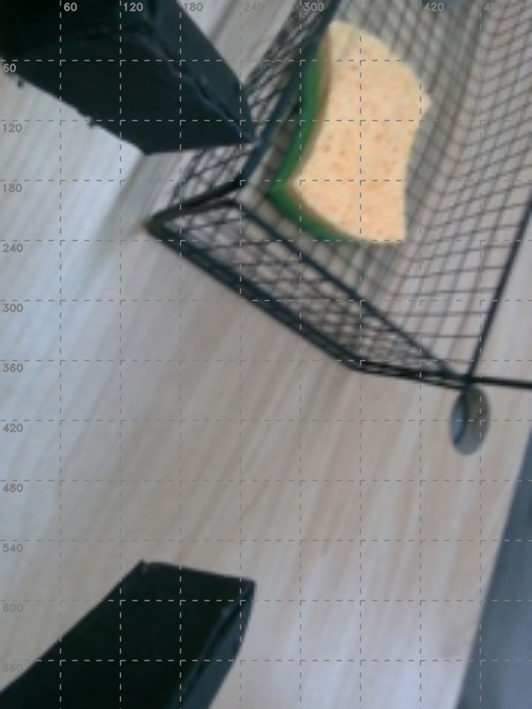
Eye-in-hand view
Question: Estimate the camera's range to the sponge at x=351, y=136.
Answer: 22.2 cm

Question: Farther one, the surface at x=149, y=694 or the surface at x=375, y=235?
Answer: the surface at x=375, y=235

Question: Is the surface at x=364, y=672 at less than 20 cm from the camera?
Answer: nope

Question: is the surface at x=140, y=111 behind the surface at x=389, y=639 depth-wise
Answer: nope

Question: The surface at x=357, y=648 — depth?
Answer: 29.9 cm

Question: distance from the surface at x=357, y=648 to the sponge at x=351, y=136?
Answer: 28.9 cm

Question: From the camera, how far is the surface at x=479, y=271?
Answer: 33.6 cm

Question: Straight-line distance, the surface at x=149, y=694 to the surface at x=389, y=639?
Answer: 29.7 cm

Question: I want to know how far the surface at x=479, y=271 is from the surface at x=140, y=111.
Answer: 31.6 cm

